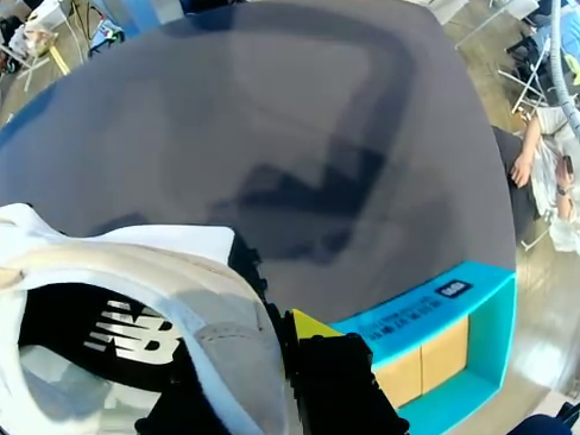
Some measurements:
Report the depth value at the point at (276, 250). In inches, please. It's 15.0 in away.
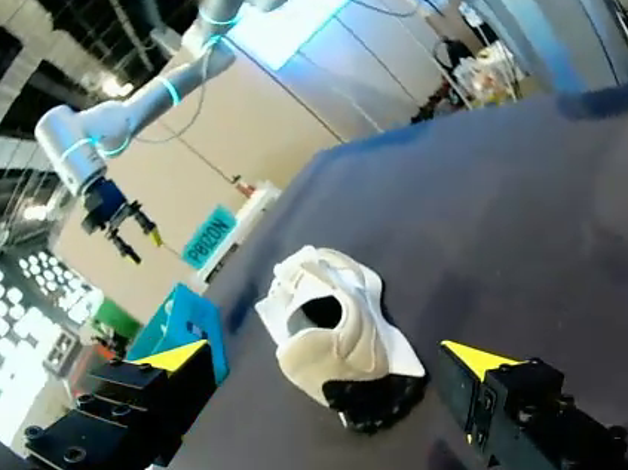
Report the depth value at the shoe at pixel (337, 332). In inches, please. It's 9.0 in away.
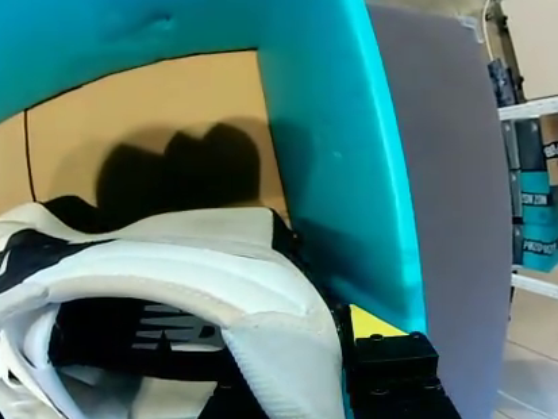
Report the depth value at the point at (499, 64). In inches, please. It's 34.7 in away.
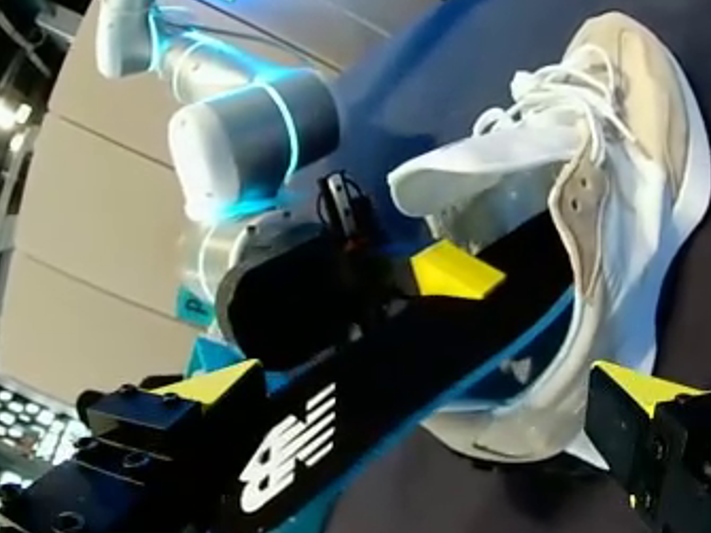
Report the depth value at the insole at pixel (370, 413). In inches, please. It's 5.2 in away.
